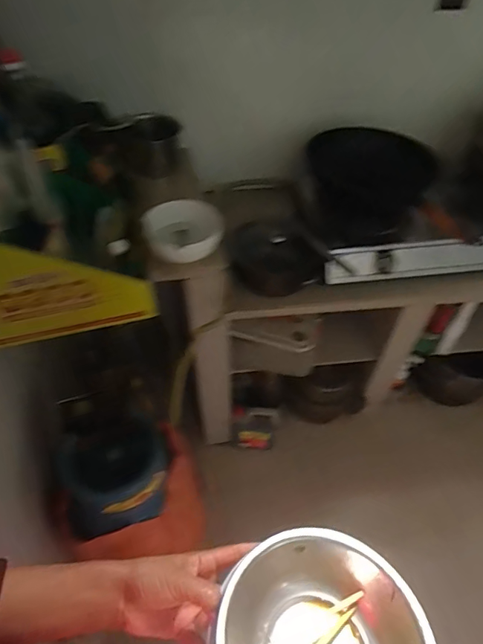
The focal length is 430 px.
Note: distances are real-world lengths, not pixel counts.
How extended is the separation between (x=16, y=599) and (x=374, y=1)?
58.96 inches

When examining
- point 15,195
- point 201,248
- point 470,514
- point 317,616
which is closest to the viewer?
point 317,616

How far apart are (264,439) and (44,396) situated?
78.9 cm

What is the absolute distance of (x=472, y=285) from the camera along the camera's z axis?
113.0 cm

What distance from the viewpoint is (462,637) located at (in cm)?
137.6

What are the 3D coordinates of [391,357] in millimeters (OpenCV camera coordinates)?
(480, 113, 1359)

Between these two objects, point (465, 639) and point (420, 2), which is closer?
point (420, 2)

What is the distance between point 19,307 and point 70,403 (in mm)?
280

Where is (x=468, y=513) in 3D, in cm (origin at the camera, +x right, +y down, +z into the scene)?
(81.3, 68.5, 152.5)

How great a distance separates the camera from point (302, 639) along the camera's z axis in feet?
1.325

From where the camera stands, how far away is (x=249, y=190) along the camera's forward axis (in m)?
1.394

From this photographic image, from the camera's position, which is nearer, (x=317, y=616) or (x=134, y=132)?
(x=317, y=616)

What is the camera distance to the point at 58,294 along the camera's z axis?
2.290 feet

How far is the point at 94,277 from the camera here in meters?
0.690

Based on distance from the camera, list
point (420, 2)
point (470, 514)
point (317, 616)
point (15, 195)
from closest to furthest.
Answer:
point (317, 616) < point (15, 195) < point (420, 2) < point (470, 514)

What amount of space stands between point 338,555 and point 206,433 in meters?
1.076

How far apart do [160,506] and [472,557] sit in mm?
1237

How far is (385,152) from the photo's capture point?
4.846ft

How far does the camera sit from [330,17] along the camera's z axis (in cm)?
121.3

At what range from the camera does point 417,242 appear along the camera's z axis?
1.048 m

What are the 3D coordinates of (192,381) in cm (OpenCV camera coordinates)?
(-15.8, 19.1, 136.3)

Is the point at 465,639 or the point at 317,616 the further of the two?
the point at 465,639

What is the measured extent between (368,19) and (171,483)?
4.443 feet
